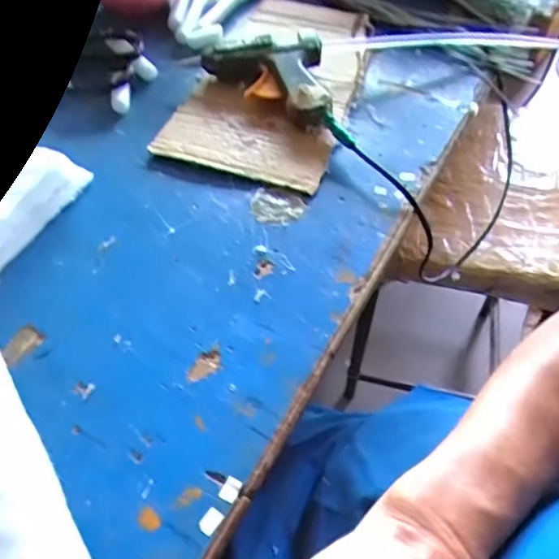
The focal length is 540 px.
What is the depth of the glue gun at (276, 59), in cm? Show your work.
Endpoints: (201, 62), (320, 62)
Physical size ≈ 10.7 cm
Size in pixels = 320 - 201 = 119 px
Distance = focal length · physical size / size in pixels = 540 · 10.7 / 119 = 48.6 cm
